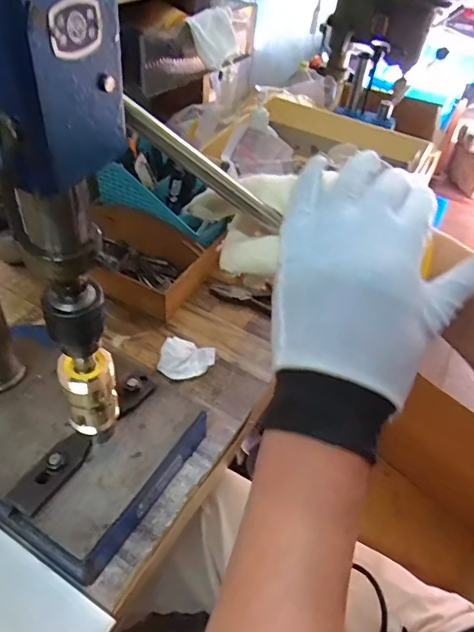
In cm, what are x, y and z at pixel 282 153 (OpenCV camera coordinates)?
(7.2, -25.4, 75.1)

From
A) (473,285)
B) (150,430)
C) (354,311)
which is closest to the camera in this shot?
(354,311)

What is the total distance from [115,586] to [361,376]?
29.2cm

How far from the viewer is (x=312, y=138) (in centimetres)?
91.2

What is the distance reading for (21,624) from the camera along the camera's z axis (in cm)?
36.4

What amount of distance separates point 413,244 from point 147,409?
296 millimetres

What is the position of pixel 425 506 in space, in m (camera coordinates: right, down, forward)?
(0.382, 0.386, 0.974)

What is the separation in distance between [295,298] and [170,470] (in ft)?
0.82

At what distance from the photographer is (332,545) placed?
0.23 meters

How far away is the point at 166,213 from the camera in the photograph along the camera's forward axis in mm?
632

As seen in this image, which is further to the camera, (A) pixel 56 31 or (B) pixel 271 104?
(B) pixel 271 104

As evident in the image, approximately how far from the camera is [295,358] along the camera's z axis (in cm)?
27.2

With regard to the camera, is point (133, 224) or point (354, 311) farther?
point (133, 224)

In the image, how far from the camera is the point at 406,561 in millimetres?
929

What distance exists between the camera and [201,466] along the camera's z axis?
0.48 metres

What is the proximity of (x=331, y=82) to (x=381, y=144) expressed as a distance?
0.83 metres

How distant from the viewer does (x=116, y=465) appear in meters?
0.42

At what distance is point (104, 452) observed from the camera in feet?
1.41

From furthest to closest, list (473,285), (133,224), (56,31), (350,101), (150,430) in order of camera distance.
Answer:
1. (350,101)
2. (133,224)
3. (150,430)
4. (473,285)
5. (56,31)

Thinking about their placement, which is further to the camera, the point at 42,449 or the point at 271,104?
the point at 271,104

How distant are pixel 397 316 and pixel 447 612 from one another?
417 millimetres

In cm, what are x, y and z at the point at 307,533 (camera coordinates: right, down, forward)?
(3.3, 10.3, 22.9)

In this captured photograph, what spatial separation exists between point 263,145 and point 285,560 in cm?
63.9
